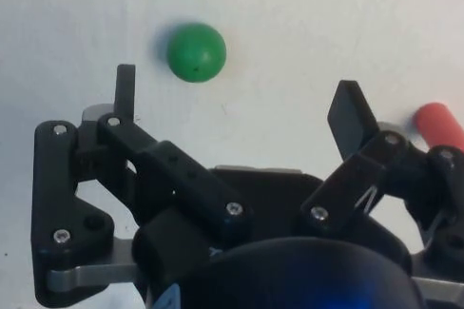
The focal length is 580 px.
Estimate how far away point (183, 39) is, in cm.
41.4
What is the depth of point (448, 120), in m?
0.464
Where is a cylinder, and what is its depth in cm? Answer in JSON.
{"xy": [440, 126], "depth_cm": 46.0}
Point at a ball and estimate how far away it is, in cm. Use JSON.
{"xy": [196, 51], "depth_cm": 41.0}
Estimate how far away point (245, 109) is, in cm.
48.4
